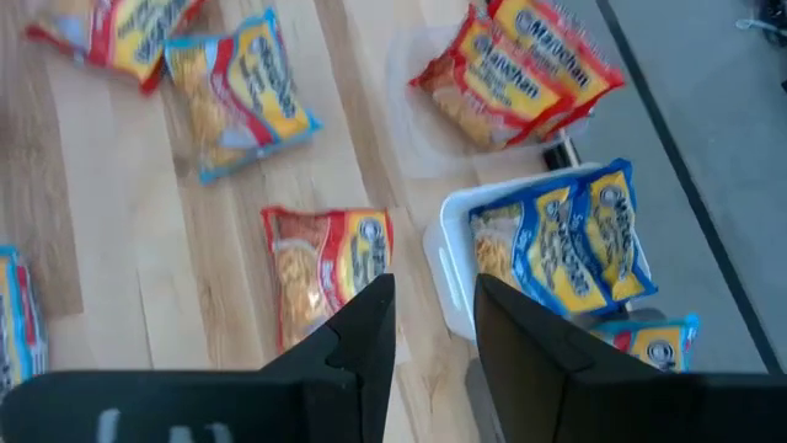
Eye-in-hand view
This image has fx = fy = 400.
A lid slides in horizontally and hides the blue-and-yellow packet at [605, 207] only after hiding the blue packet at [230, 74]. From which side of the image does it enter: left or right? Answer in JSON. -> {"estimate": "left"}
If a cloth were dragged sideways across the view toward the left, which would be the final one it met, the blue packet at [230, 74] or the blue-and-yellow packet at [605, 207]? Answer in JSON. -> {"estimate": "the blue packet"}
